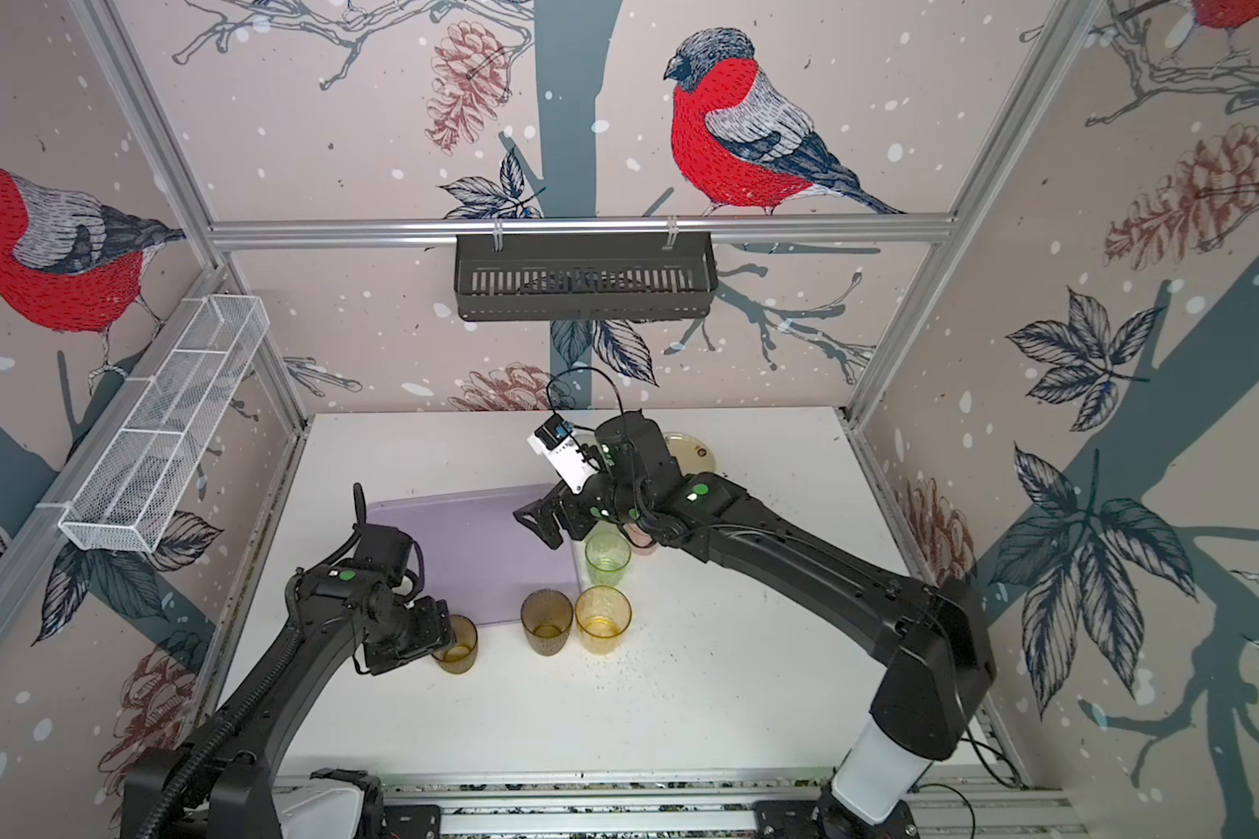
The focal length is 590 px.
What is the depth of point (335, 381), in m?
1.201
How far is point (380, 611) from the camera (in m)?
0.618
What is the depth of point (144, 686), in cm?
81.3
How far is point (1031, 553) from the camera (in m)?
0.807
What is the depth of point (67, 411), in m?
0.700
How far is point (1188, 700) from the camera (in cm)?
60.9
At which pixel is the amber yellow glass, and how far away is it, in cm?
(603, 614), 93.0 cm
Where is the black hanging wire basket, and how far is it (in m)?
(583, 280), 1.059 m
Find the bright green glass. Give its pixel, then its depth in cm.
(606, 556), 98.9 cm
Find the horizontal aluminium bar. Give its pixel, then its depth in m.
(449, 231), 0.932 m
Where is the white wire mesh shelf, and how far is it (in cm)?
(162, 420), 79.7 cm
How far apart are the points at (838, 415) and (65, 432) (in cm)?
131.0
